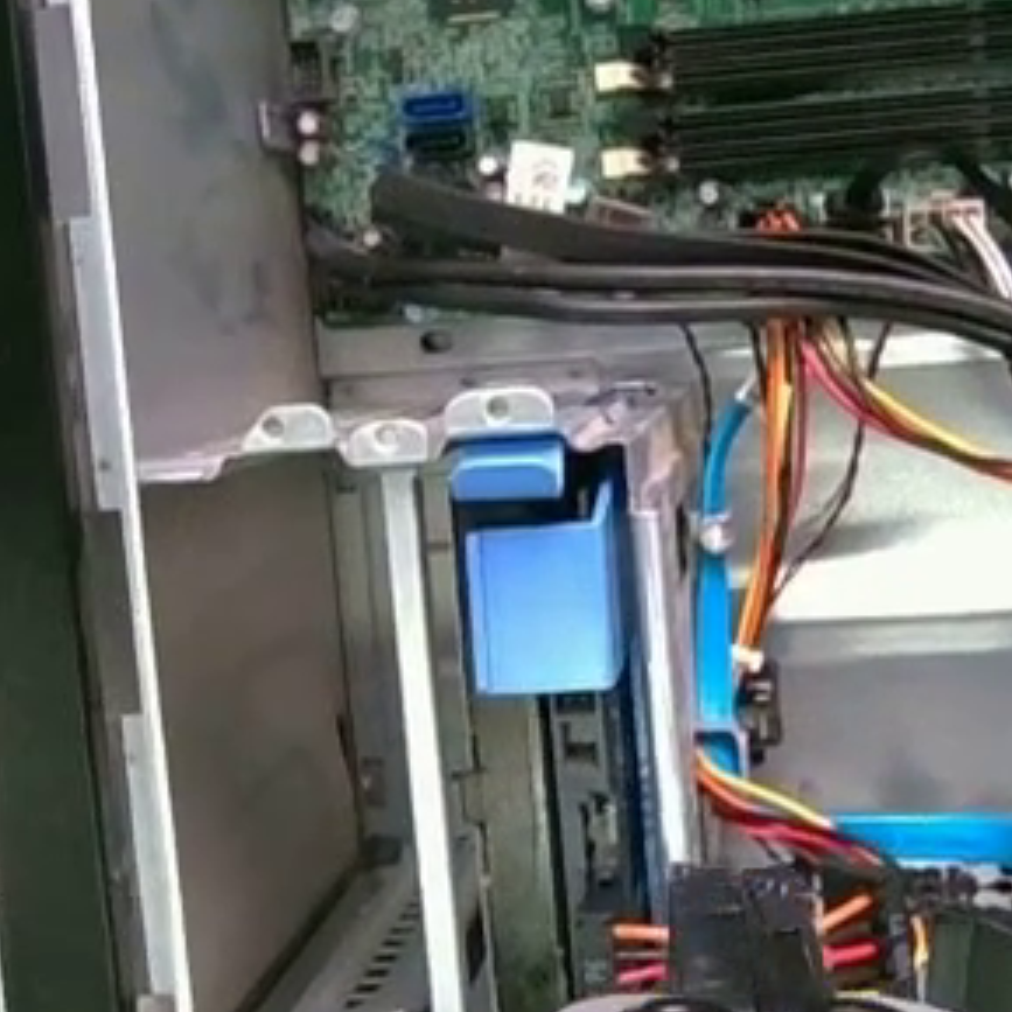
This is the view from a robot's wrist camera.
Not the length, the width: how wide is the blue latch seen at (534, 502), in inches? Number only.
1.0

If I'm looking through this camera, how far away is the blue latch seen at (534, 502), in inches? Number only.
8.6

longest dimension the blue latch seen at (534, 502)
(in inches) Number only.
1.6

